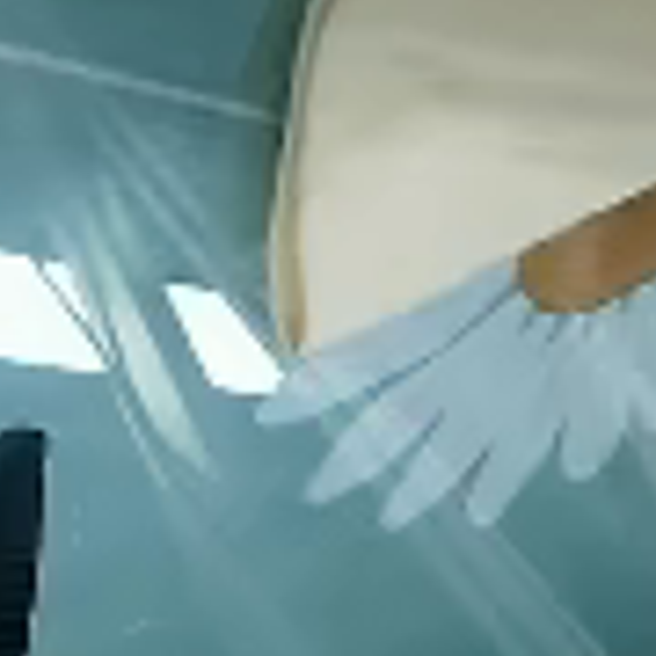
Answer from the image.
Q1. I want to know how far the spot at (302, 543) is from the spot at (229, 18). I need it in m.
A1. 0.095 m

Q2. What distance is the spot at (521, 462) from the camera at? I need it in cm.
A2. 27.8 cm

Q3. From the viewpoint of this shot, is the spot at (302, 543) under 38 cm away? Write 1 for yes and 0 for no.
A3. 1

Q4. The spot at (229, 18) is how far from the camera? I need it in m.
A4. 0.190 m

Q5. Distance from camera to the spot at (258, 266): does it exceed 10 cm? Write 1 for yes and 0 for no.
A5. 1

